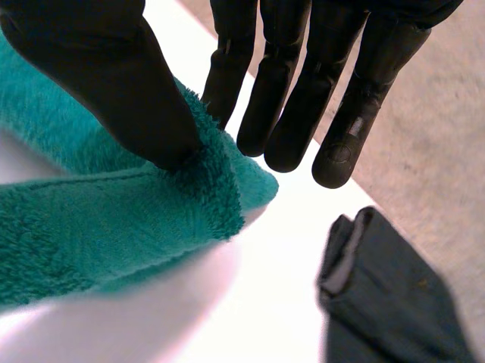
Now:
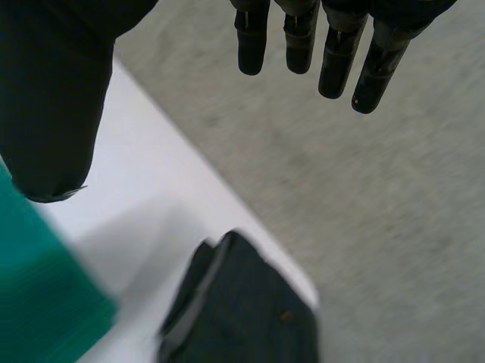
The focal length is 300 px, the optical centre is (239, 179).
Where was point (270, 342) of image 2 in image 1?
[412, 299]
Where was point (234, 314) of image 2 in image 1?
[379, 271]
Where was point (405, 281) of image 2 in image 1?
out of view
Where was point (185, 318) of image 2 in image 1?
[340, 270]
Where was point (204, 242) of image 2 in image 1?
[343, 216]
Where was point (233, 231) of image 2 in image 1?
[367, 207]
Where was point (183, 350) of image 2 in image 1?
[344, 290]
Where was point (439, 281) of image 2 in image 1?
out of view
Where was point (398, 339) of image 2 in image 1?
out of view
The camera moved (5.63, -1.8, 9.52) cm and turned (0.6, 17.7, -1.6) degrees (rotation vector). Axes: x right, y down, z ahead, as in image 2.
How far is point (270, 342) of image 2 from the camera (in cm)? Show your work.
Same point in image 1: (412, 299)
Lens distortion: small
Without the rotation = (412, 299) rotated by (-0.6, -17.7, 1.6) degrees = (302, 292)
Parallax in y = 292 - 342 = -50 px
Pixels from centre = 292 - 179 = 113 px
Depth = (focal length × move down - pixels from centre × move ahead) / parallax = (300 × (-1.8) - 113 × 9.52) / (-50) = (-540 - 1075.76) / (-50) = -1615.76 / (-50) = 32.3 cm
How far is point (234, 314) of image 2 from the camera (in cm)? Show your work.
Same point in image 1: (379, 271)
Lens distortion: small
Without the rotation = (379, 271) rotated by (-0.6, -17.7, 1.6) degrees = (275, 269)
Parallax in y = 269 - 314 = -45 px
Pixels from centre = 269 - 179 = 90 px
Depth = (focal length × move down - pixels from centre × move ahead) / parallax = (300 × (-1.8) - 90 × 9.52) / (-45) = (-540 - 856.8) / (-45) = -1396.8 / (-45) = 31.0 cm
